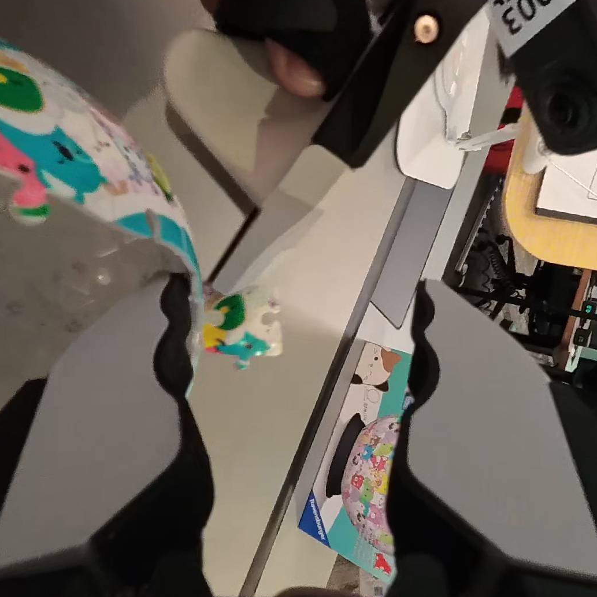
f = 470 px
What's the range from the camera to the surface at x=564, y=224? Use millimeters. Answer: 351mm
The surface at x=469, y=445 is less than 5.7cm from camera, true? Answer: No
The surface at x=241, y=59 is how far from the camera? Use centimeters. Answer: 13.1cm
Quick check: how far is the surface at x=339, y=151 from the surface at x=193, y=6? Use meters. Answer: 0.163m
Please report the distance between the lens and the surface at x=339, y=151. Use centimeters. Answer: 12.9cm
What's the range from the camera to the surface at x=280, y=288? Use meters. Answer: 0.339m
